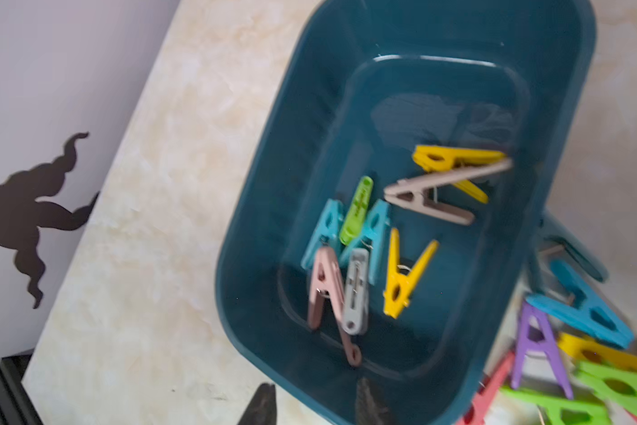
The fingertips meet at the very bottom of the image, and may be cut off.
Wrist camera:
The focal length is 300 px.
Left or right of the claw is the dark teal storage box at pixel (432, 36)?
right
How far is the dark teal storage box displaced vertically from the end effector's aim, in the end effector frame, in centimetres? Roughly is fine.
11 up
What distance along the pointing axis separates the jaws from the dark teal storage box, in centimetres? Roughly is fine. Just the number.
19
